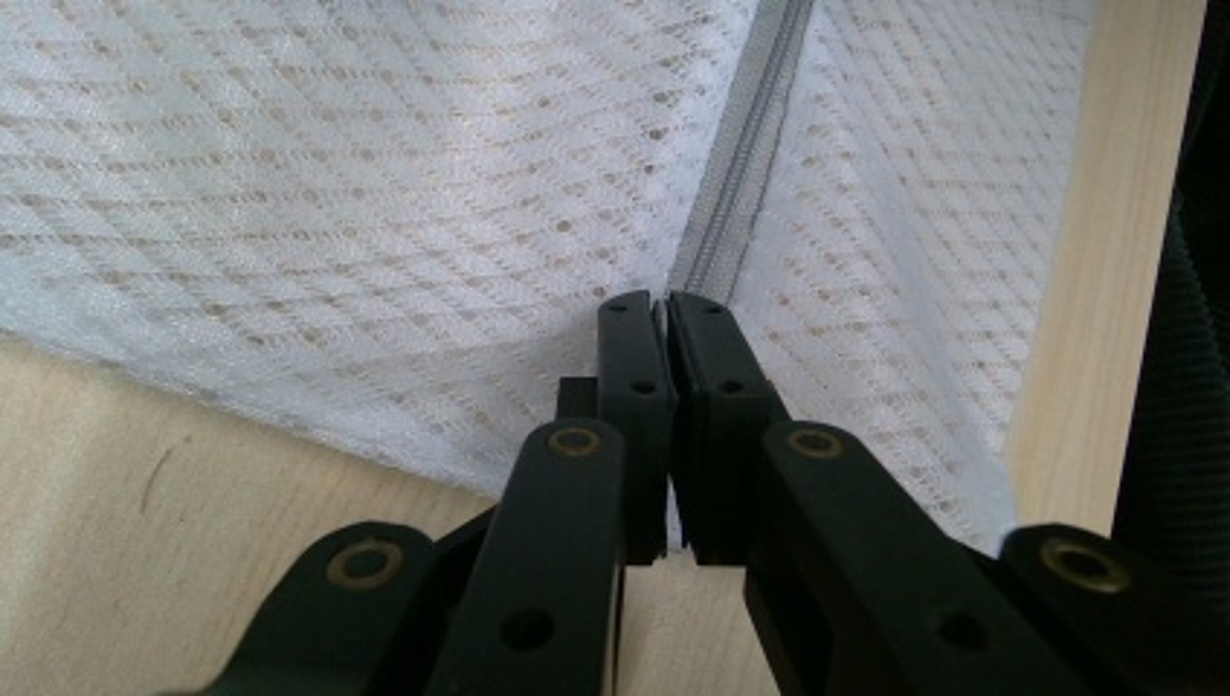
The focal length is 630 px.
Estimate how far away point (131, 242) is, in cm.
9.2
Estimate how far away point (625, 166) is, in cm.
11.3
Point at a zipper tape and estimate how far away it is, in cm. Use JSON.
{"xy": [741, 189], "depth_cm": 11.8}
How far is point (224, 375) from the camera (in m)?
0.094
